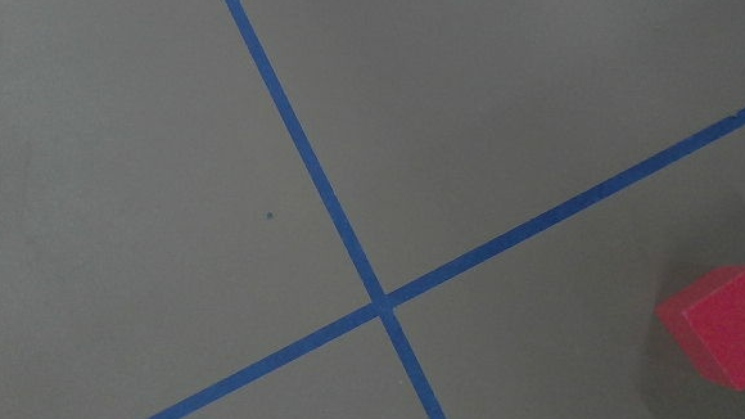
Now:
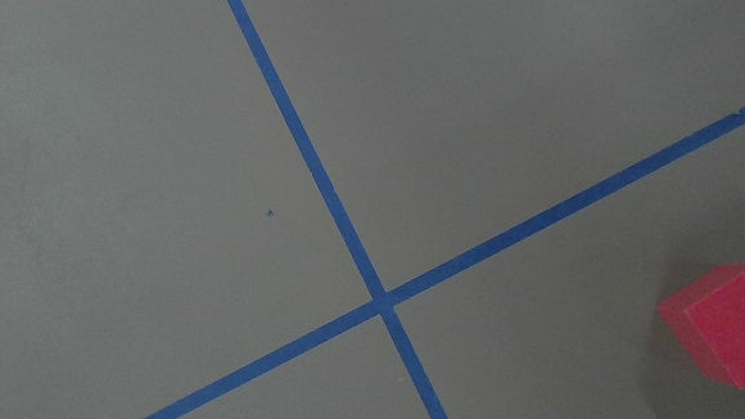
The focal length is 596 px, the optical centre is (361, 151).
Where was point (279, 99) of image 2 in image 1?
[278, 102]
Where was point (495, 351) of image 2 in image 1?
[494, 353]
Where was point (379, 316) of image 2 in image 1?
[378, 318]
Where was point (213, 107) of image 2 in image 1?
[213, 110]
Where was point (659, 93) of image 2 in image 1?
[657, 95]
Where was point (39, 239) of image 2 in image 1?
[39, 242]
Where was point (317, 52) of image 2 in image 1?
[317, 54]
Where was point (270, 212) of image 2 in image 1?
[270, 215]
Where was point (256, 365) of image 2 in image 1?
[256, 367]
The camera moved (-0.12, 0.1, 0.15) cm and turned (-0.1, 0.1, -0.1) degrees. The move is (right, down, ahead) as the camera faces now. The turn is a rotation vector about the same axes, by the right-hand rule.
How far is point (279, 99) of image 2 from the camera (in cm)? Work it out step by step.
In image 1: (278, 102)
Lens distortion: small
Corrected for the turn = (278, 102) rotated by (0.1, -0.1, 0.1) degrees = (277, 101)
Parallax in x = 277 - 279 = -2 px, too small to triangulate
Depth ≈ 44.4 cm
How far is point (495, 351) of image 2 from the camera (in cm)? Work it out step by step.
In image 1: (494, 353)
Lens distortion: small
Corrected for the turn = (494, 353) rotated by (0.1, -0.1, 0.1) degrees = (492, 352)
Parallax in x = 492 - 495 = -3 px, too small to triangulate
Depth ≈ 38.9 cm
